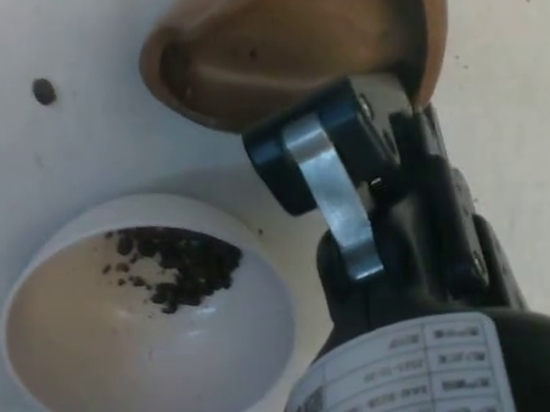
> i need the depth for the spot at [123, 332]
A rough figure will do.
Approx. 36 centimetres
> What is the depth value of the spot at [142, 33]? A rough figure will do.
Approx. 29 centimetres
> What is the distance between the camera and the spot at [298, 236]? A rough figure will do.
Approx. 35 centimetres
> What's the as-the-crow-flies distance from the spot at [65, 388] to the spot at [290, 254]? A rough figure will do.
Approx. 12 centimetres
